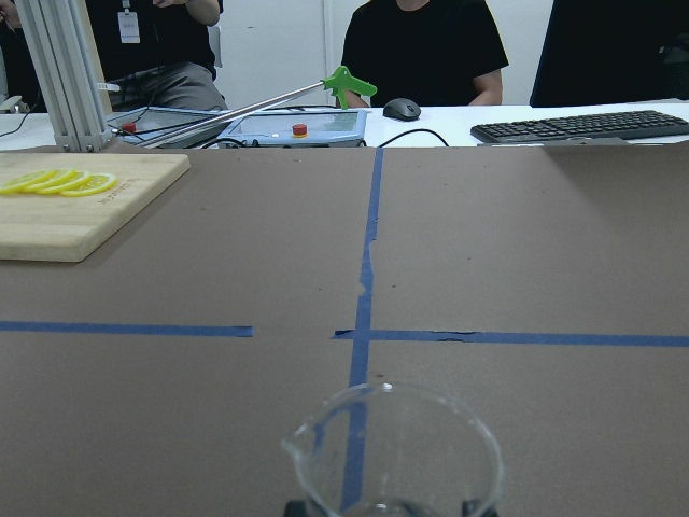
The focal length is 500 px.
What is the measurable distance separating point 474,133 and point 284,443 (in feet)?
3.086

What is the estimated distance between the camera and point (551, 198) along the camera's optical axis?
0.500m

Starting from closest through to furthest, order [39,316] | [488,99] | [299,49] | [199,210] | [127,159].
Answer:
1. [39,316]
2. [199,210]
3. [127,159]
4. [488,99]
5. [299,49]

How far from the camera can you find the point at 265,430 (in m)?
0.254

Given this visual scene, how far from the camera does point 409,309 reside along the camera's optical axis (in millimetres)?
343

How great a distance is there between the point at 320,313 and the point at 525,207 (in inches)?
10.03

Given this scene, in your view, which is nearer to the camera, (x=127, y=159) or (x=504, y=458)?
(x=504, y=458)

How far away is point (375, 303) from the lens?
351 millimetres

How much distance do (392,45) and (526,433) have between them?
1.531 m

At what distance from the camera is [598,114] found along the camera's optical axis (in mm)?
1110

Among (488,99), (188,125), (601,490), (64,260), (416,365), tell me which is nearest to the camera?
(601,490)

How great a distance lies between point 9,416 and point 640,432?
328 millimetres

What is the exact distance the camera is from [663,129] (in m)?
0.995

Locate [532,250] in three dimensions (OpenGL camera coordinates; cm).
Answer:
(15.4, 0.5, -41.1)

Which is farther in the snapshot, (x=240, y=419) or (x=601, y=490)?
(x=240, y=419)

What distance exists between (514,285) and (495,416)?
5.17 inches

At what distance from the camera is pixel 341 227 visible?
458mm

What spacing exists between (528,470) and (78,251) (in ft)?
1.209

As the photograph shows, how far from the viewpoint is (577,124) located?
1.039 metres

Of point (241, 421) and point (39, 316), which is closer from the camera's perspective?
point (241, 421)

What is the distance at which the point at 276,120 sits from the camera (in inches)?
43.55

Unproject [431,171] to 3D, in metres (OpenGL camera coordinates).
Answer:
(0.099, 0.099, -0.579)

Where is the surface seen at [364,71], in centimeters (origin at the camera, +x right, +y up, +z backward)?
(6.2, 61.2, -164.5)
